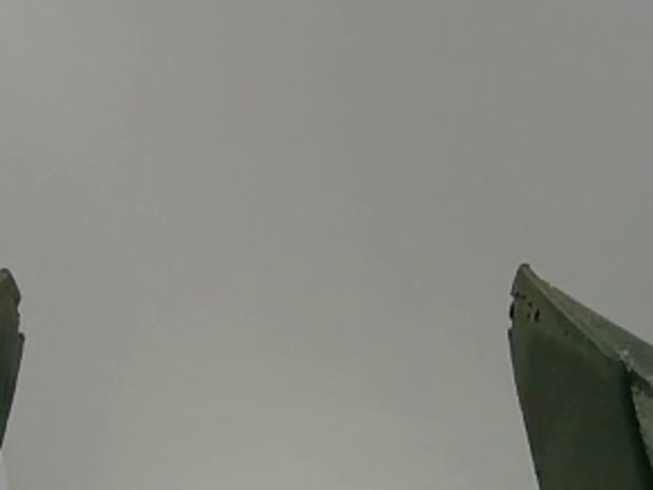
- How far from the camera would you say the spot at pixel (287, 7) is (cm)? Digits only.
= 82.4
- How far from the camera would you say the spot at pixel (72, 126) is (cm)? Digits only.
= 97.7
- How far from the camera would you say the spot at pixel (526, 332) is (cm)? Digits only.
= 13.9
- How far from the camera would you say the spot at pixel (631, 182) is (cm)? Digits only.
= 73.0
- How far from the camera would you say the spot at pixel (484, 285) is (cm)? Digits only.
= 81.0
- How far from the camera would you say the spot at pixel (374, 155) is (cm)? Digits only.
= 82.5
